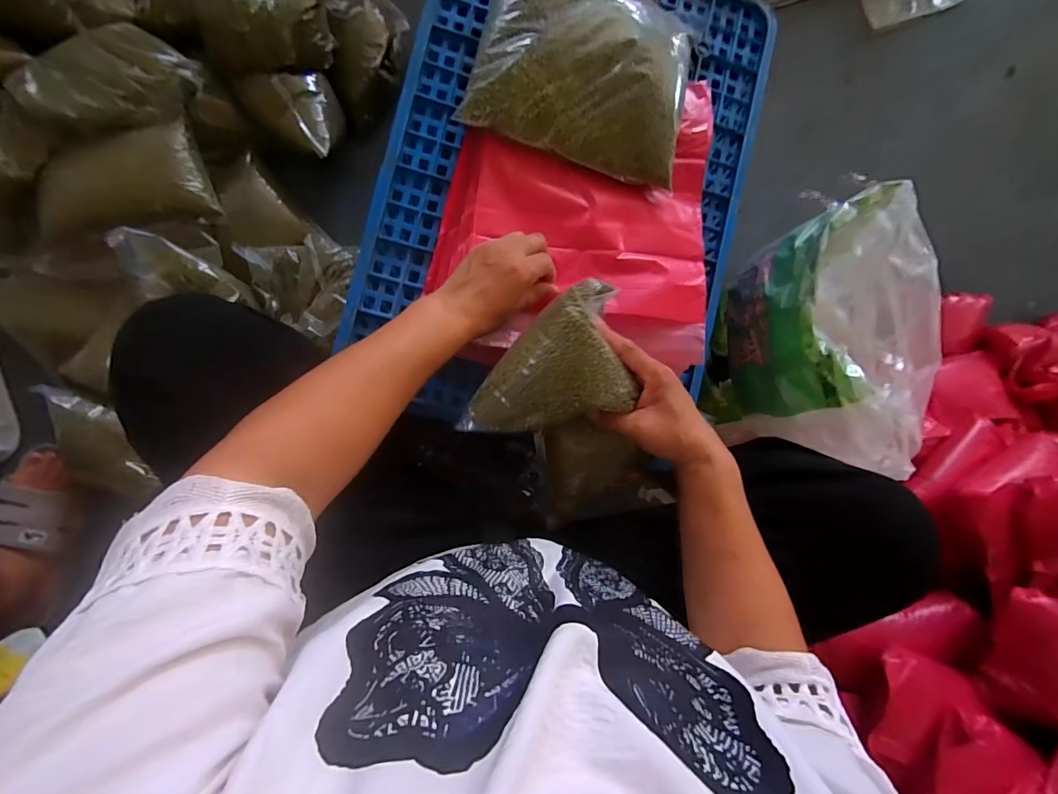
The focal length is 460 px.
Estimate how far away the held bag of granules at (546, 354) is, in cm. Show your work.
Endpoints: (472, 397), (639, 397)
Physical size ~ 14.6 cm
Size in pixels = 639 - 472 = 167 px
Depth = focal length * physical size / size in pixels = 460 * 14.6 / 167 = 40.2 cm
